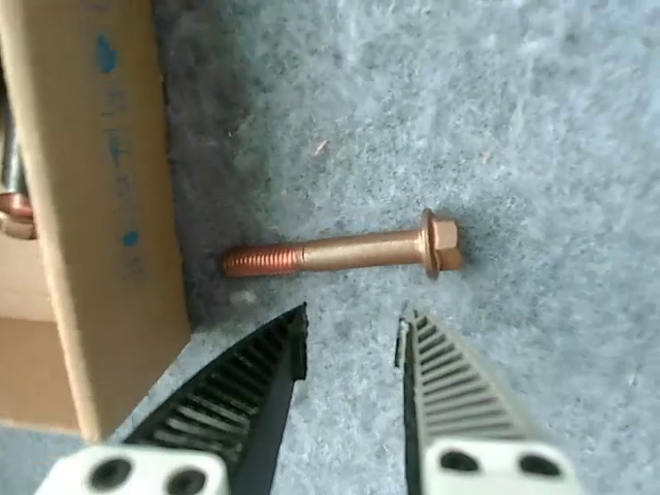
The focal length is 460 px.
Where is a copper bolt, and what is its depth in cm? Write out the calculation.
Position in the image: (340, 251)
Edge pixels: (269, 276), (458, 237)
Size in the image = sqrt((458 - 269)**2 + (276 - 237)**2) = 193 px
Physical size ~ 6.2 cm
Distance = focal length * physical size / size in the image = 460 * 6.2 / 193 = 14.8 cm
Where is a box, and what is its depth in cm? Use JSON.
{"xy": [98, 206], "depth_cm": 11.1}
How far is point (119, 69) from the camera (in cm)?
11.6
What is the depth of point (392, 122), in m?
0.13
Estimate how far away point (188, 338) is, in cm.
16.1
